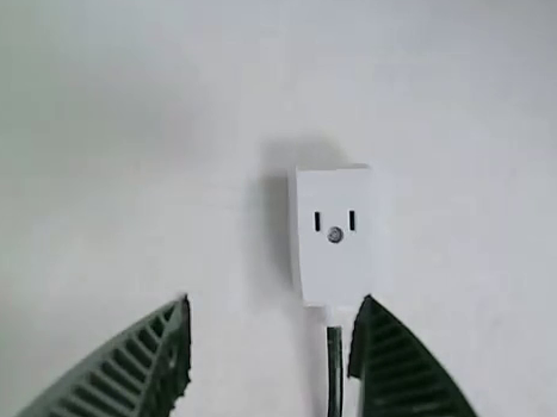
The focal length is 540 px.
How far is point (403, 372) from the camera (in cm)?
9.8
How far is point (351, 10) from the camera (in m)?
0.183
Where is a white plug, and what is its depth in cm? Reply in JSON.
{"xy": [332, 203], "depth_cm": 17.9}
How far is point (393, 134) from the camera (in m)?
0.185
